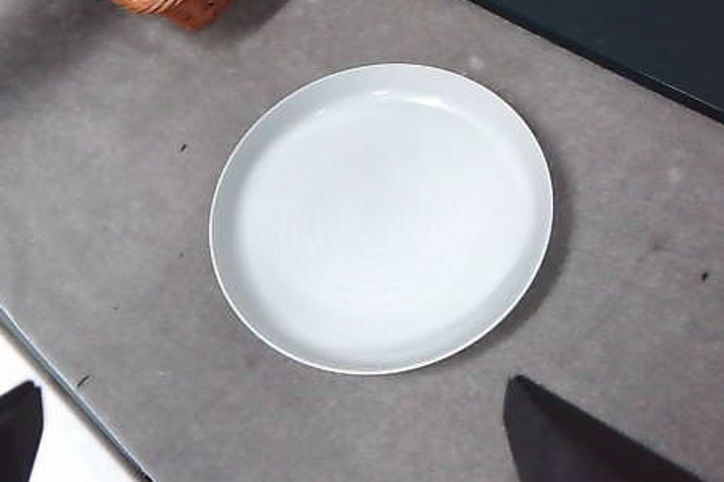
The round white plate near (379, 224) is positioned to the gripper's right.
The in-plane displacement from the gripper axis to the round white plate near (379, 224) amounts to 58 millimetres right and 69 millimetres down.
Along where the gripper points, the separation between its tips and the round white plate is 266 millimetres.
